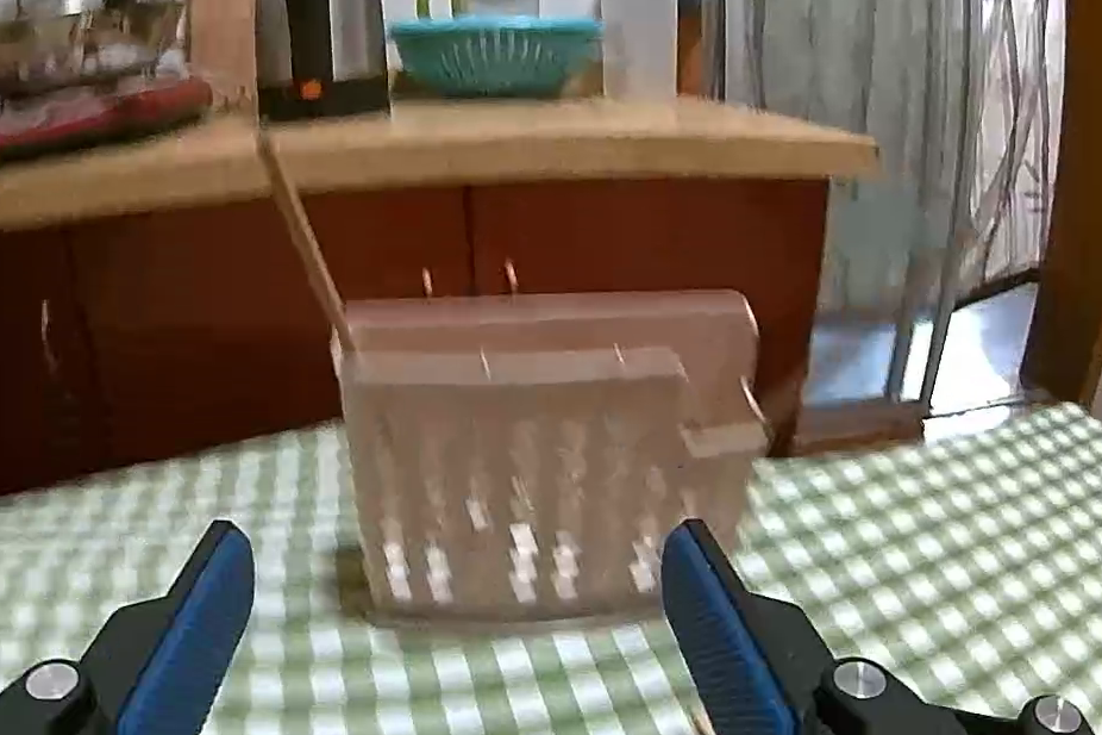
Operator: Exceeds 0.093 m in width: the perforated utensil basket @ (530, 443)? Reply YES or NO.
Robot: YES.
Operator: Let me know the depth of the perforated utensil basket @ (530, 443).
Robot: 0.29 m.
